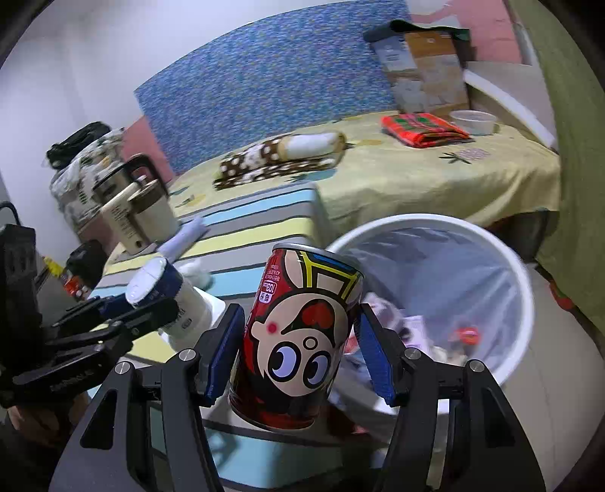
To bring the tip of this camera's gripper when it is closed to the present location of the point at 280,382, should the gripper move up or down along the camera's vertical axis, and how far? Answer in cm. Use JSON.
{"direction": "down", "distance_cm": 1.8}

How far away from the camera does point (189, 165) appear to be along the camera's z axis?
149.0 cm

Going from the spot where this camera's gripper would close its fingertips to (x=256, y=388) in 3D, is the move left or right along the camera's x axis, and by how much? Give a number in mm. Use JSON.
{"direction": "left", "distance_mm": 18}

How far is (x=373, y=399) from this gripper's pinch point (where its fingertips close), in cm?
8.6

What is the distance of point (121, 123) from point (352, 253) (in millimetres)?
1782

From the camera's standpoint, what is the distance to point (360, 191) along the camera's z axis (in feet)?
1.807

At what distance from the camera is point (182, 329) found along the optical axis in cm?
15.7

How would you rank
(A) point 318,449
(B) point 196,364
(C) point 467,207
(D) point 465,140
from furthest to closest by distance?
(D) point 465,140 > (C) point 467,207 > (A) point 318,449 > (B) point 196,364

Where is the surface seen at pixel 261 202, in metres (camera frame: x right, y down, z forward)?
(-0.069, -0.100, 0.463)

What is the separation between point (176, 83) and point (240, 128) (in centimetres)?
59.8

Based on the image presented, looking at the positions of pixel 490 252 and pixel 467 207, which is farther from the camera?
pixel 467 207

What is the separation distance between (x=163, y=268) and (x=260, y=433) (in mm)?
146

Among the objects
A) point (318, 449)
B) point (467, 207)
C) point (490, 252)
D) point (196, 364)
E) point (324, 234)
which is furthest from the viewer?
point (467, 207)

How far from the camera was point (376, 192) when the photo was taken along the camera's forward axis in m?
0.540

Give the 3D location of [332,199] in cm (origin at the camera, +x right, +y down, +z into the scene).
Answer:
(9.2, -13.1, 56.9)

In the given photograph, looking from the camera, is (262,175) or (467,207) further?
(262,175)

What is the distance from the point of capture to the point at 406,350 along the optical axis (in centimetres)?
7.6

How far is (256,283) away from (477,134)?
3.301ft

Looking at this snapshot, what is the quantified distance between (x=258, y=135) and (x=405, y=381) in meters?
1.546

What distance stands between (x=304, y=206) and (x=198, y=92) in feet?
4.559

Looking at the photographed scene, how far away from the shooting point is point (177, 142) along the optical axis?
1374 mm

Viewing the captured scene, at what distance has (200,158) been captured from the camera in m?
1.461

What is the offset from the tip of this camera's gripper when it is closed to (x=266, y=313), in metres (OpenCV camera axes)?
(-0.014, -0.010, -0.033)

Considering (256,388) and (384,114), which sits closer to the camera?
(256,388)

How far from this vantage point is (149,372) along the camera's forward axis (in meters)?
0.066

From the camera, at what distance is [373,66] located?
40.08 inches

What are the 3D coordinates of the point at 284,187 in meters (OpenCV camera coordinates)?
(-0.024, -0.142, 0.504)
